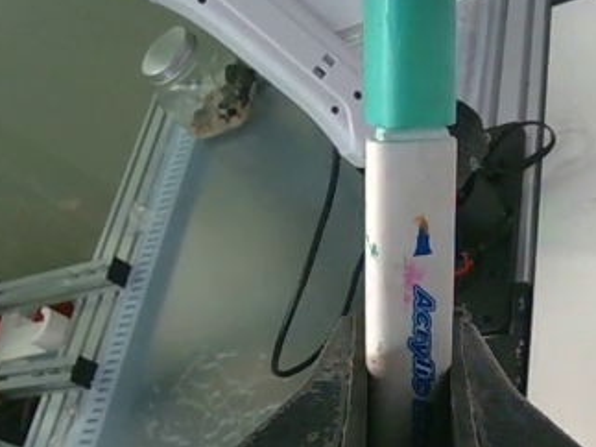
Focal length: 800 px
Looking through the camera, the point at (x=231, y=222) is about 88 centimeters away.
In this image, the point at (x=298, y=56) is behind the point at (x=371, y=444) by roughly 42 centimeters.
The distance from the camera to the point at (x=163, y=386) minus the distance to the point at (x=502, y=207) comes out to 18 centimeters.
Seen from the camera, the point at (x=471, y=72) lies at a depth of 76 centimeters.
The camera is separated from the point at (x=425, y=377) by 11 centimeters.
Between the point at (x=163, y=386) and the point at (x=471, y=72), the distance is 43 centimeters.
